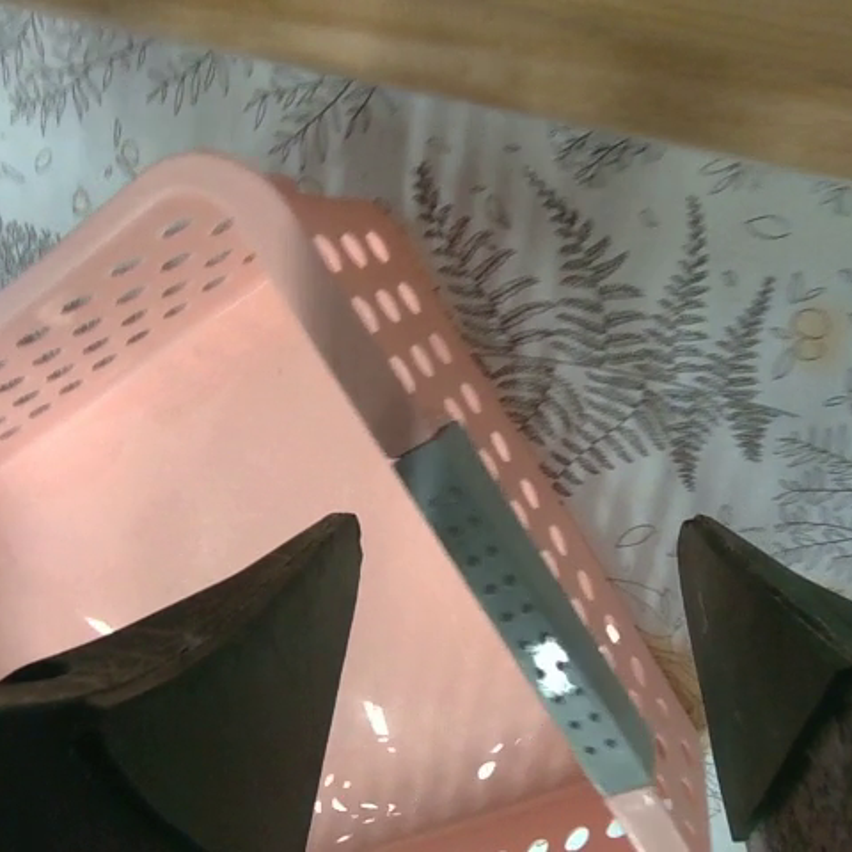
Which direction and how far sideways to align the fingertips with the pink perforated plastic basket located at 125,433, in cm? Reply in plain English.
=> Just about 12.8 centimetres to the left.
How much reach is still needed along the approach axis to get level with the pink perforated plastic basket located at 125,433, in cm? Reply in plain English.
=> About 7.7 centimetres, forward only.
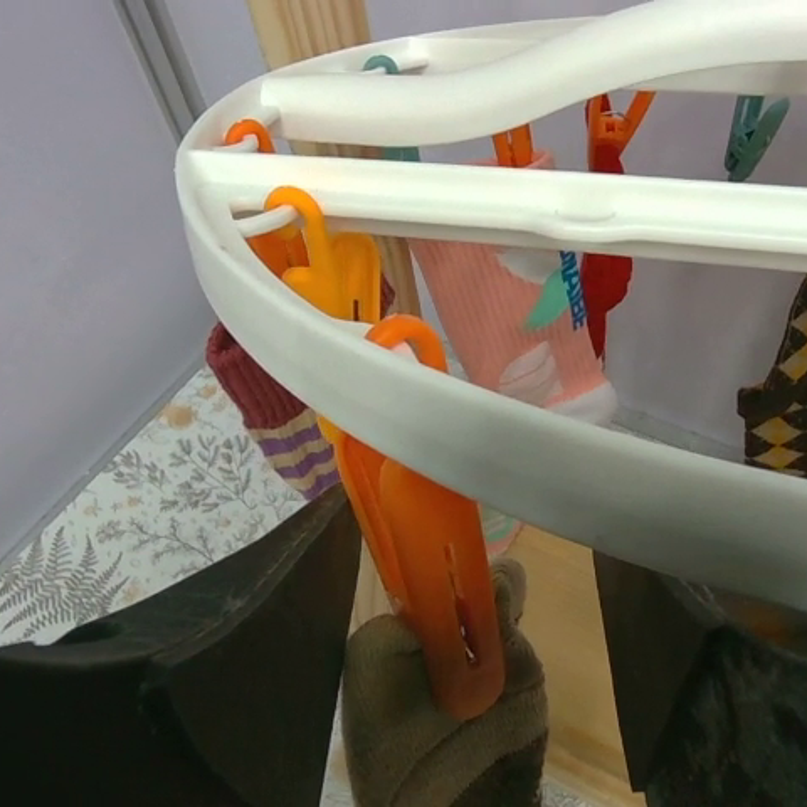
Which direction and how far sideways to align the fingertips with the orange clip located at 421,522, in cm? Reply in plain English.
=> Just about 1.0 centimetres to the left.
